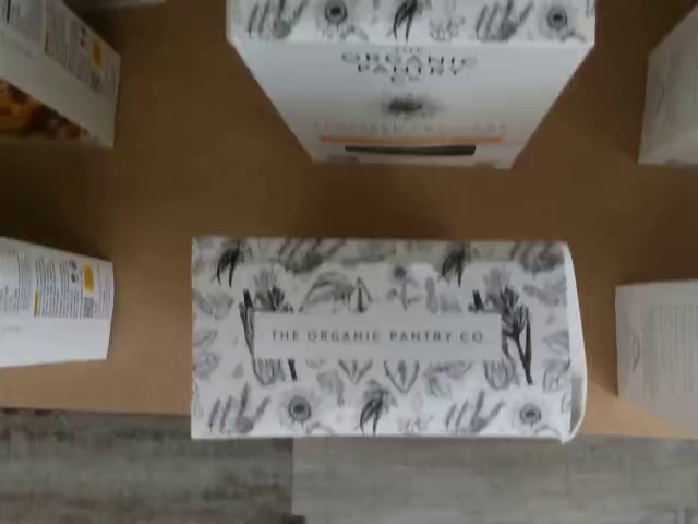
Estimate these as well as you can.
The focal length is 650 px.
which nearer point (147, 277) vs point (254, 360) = Point (254, 360)
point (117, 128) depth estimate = 15.9 inches
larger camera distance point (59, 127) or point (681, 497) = Point (681, 497)
